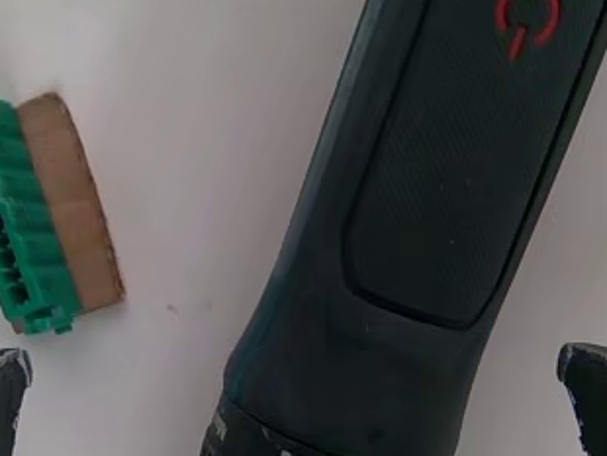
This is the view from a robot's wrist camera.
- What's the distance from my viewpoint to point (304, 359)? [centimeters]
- 11.3 cm
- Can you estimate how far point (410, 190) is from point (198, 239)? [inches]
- 2.2 in
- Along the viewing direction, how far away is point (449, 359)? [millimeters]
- 114 mm
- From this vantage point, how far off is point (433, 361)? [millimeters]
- 113 mm
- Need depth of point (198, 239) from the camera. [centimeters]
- 15.2 cm
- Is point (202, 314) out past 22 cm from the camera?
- No
